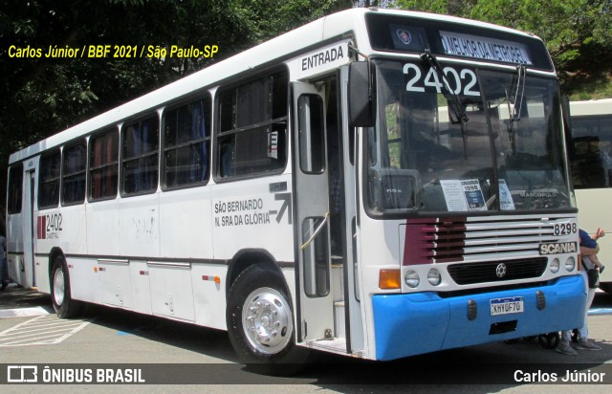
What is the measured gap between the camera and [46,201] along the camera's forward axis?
12805 millimetres

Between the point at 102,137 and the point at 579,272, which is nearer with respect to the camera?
the point at 579,272

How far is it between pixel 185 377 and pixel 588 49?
22.3 metres

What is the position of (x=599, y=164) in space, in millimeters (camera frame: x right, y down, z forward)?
(4557, -513, 10703)

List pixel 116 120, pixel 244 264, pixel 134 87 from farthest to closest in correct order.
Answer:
pixel 134 87 → pixel 116 120 → pixel 244 264

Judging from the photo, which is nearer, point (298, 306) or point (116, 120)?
point (298, 306)

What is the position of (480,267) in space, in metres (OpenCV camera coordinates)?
(1.47, 0.59, 5.79)

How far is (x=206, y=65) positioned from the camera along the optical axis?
2067 centimetres

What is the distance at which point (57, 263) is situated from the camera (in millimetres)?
12219

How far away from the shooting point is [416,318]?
5348 millimetres

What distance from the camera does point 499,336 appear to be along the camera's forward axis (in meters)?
5.88

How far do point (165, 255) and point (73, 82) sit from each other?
10778 millimetres

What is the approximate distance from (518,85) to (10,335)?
829 cm

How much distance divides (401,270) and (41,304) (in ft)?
37.3

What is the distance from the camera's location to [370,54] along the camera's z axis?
5609mm

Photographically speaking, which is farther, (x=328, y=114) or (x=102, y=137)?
(x=102, y=137)

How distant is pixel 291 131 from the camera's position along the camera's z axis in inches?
250

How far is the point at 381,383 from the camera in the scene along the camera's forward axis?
20.9ft

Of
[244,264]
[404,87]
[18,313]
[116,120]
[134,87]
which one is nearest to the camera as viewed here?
[404,87]

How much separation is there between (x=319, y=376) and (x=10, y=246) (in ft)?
34.7

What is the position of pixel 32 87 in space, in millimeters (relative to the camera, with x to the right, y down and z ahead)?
(-6779, -2719, 17094)

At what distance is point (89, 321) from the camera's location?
461 inches

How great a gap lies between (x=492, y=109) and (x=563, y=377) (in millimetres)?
2598
